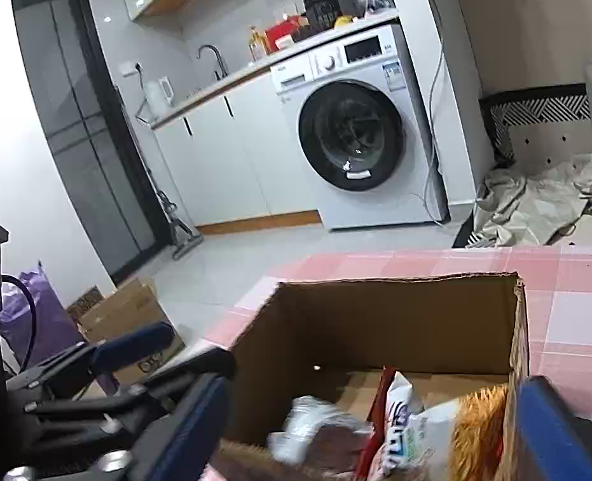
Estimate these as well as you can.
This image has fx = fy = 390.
depth at the spot at pixel x=88, y=23 = 2.5 m
the spot at pixel x=585, y=151 camera range = 1.7 m
the spot at pixel x=501, y=164 camera depth = 2.1 m
the spot at pixel x=297, y=331 to the spot at pixel x=88, y=23 straight line = 3.3 m
the spot at pixel x=226, y=203 vs the spot at pixel x=330, y=194 depth delta = 0.7 m
estimated depth of the spot at pixel x=297, y=331 = 0.4 m
the spot at pixel x=152, y=196 depth value = 3.0 m
spatial distance the spot at pixel x=152, y=196 to the spot at pixel x=501, y=164 = 2.6 m
